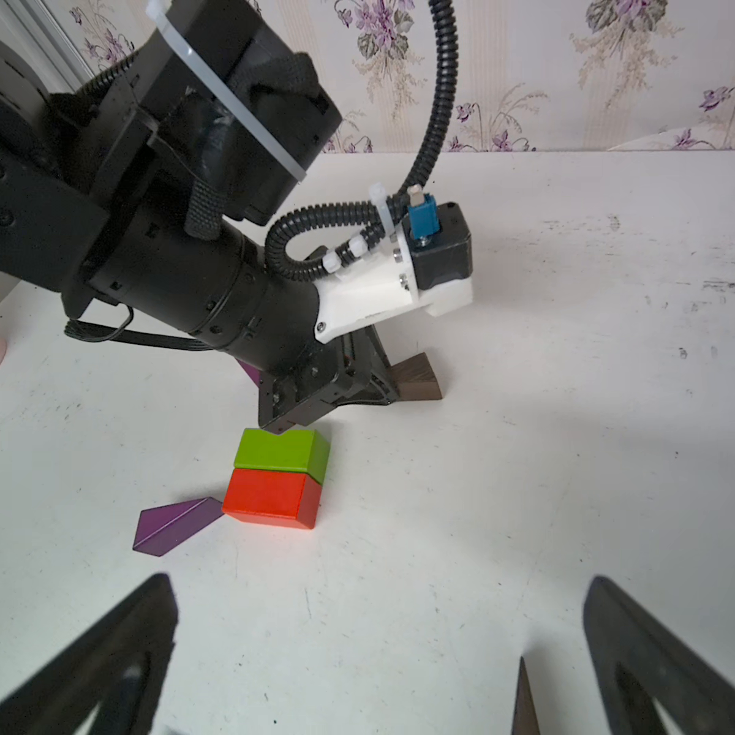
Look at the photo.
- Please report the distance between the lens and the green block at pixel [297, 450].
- 29.5 cm
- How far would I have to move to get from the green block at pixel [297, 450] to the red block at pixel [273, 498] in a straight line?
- 3.4 cm
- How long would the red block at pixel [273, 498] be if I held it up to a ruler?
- 6.5 cm
